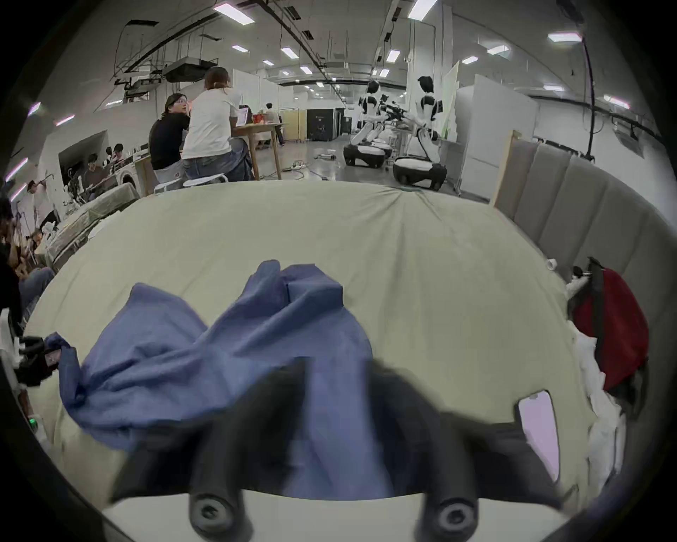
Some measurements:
1. I'd like the distance from the camera to pixel <347, 178>. (in millimeters) Use a full sentence.
The camera depth at pixel <347, 178> is 2464 millimetres.
2. What's the length of the vector from pixel <351, 239> to pixel <470, 289> in millimeters? Use a full sentence.
Pixel <351, 239> and pixel <470, 289> sit about 250 millimetres from each other.
3. Pixel <335, 199> is less than 300 millimetres from camera, true? Answer yes or no.
no
4. At what distance from the camera does pixel <419, 111> appear in millimeters? Use a full sentence.
Along the camera's viewing axis, pixel <419, 111> is 1785 millimetres out.
5. How far is pixel <470, 289> from where the picture was taken in millimeters? Use a full sentence.
In camera coordinates, pixel <470, 289> has a depth of 305 millimetres.
6. Compute the norm of the vector from pixel <438, 355> to pixel <220, 161>. (in millimeters) Use a full sentence.
The segment joining pixel <438, 355> and pixel <220, 161> has a length of 1447 millimetres.
7. Estimate how far from the lens pixel <351, 239> is. (in millimeters) Use a full sentence.
Pixel <351, 239> is at a depth of 408 millimetres.
